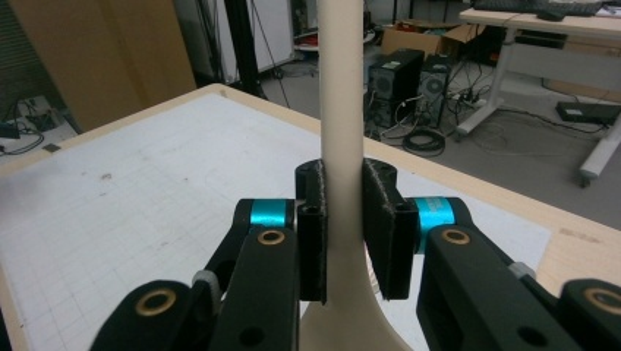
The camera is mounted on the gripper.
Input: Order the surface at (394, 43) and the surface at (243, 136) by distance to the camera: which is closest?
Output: The surface at (243, 136), I think.
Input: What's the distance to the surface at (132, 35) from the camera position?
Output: 6.0 feet or so.
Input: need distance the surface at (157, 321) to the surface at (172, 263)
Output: About 1.3 feet apart.
